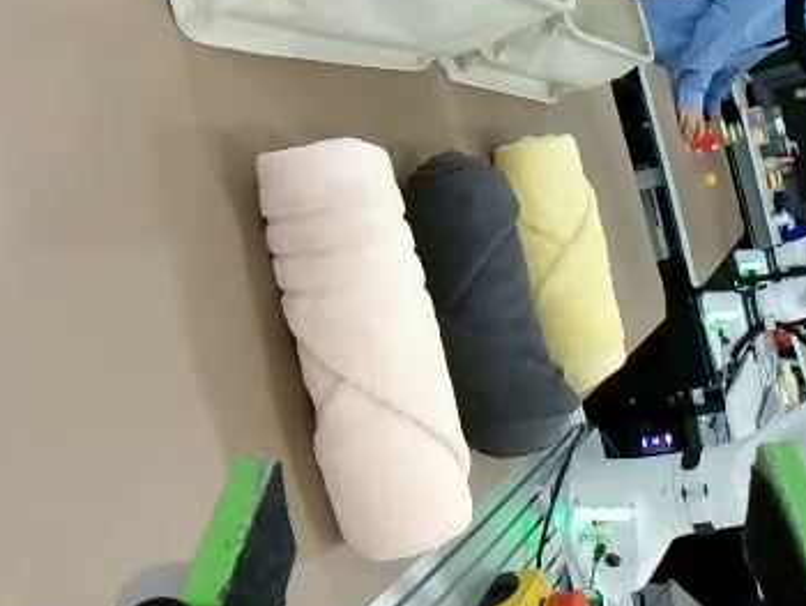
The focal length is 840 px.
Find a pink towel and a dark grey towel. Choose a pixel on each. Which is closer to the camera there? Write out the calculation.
Pink towel: pixel (358, 307), depth ≈ 40.1 cm
Dark grey towel: pixel (516, 399), depth ≈ 53.9 cm
Comparison: 40.1 < 53.9
Answer: pink towel
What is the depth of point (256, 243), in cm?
42.8
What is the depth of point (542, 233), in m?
0.703
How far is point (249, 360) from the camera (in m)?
0.402
